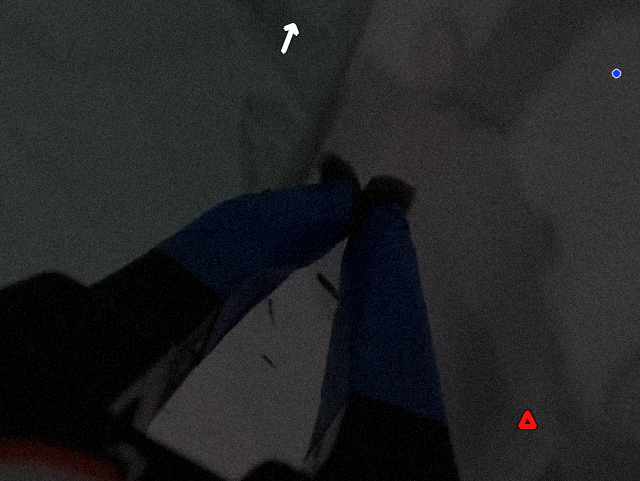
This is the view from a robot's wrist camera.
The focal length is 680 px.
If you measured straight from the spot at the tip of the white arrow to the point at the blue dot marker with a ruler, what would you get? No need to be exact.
0.08 m
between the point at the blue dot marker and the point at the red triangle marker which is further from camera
the point at the red triangle marker
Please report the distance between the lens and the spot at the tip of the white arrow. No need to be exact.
0.19 m
